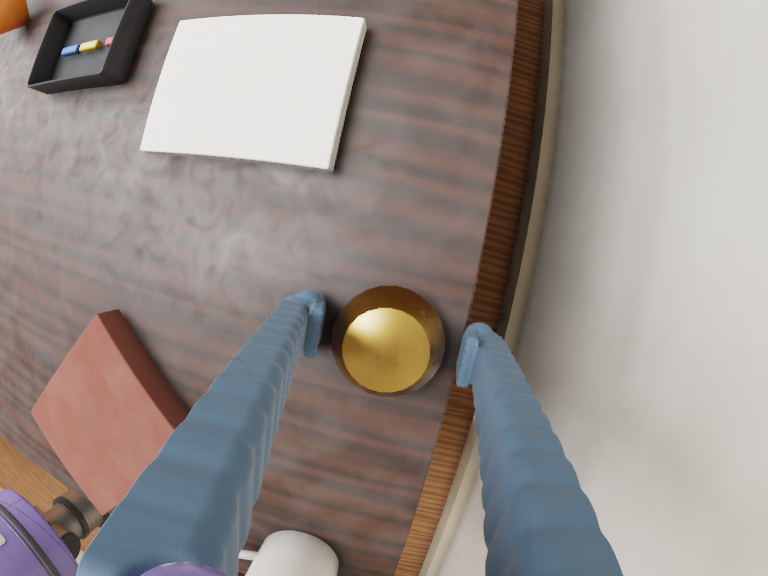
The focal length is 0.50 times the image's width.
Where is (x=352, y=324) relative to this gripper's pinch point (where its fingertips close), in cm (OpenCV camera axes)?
(-2.9, -1.3, -2.7)

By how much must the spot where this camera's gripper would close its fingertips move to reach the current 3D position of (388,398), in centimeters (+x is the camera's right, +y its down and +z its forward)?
(-0.2, 5.4, 1.4)

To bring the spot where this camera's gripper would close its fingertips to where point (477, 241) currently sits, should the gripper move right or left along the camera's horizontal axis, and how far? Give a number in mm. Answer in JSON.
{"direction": "right", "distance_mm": 68}

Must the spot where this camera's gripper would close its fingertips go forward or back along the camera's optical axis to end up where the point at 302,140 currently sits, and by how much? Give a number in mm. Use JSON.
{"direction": "back", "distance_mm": 21}

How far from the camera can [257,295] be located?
313 millimetres

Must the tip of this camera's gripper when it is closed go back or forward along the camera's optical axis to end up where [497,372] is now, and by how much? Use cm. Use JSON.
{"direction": "back", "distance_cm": 10.6}

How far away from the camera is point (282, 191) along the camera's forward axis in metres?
0.303

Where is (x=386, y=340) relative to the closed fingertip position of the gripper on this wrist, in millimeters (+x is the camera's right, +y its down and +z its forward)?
(-4, -2, -34)

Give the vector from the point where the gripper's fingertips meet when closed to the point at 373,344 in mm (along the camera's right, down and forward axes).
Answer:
(-13, 1, -33)

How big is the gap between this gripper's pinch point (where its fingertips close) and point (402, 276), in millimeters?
49

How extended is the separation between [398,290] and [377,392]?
0.079m

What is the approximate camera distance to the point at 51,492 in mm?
1339

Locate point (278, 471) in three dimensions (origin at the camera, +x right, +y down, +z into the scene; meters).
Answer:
(-0.102, 0.177, 0.330)

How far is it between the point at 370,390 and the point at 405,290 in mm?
81

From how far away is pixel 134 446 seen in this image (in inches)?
11.95

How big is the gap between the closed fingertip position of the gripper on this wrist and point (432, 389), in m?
0.058

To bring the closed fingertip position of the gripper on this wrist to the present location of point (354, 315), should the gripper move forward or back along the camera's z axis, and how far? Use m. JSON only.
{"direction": "back", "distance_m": 0.022}

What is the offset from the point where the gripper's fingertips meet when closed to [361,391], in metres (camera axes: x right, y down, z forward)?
(-0.025, 0.048, 0.015)

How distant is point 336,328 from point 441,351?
8.3 centimetres

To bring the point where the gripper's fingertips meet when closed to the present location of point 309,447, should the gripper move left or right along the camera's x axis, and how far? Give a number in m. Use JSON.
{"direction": "left", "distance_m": 0.074}
